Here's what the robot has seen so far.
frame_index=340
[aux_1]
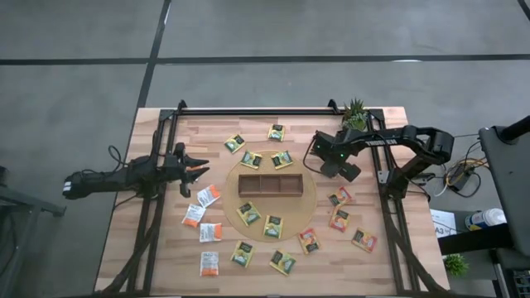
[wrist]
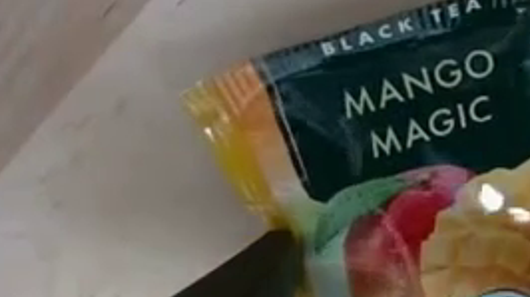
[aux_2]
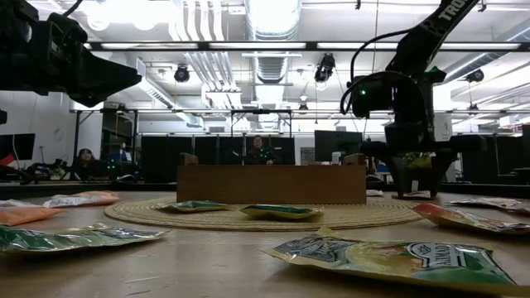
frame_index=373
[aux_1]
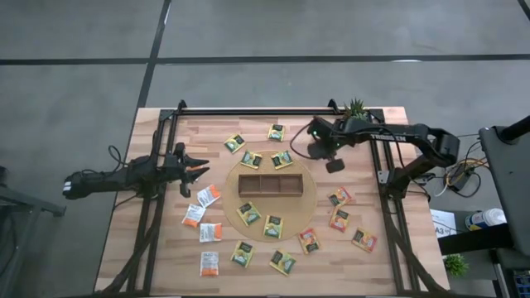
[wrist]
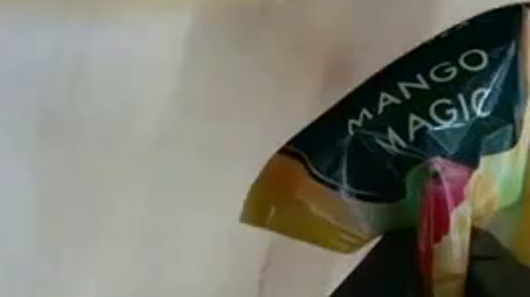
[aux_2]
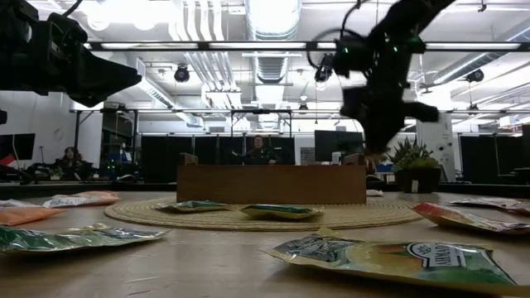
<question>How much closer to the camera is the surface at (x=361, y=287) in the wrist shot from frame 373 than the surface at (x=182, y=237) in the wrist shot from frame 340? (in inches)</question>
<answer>1.1 inches</answer>
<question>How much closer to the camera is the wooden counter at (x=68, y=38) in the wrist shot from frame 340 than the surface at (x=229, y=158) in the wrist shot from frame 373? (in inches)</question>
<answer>3.0 inches</answer>
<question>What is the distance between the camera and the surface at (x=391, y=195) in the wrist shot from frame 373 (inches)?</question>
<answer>about 4.0 inches</answer>
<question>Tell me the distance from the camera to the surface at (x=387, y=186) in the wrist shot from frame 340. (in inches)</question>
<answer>about 3.6 inches</answer>
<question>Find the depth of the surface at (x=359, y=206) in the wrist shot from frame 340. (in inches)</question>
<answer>about 3.7 inches</answer>
